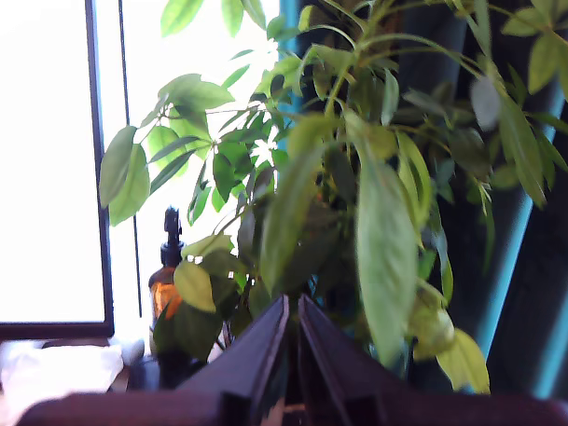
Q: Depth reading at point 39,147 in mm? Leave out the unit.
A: 340
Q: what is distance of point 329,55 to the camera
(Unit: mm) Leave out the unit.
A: 374
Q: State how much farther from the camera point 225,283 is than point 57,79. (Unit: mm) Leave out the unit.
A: 64
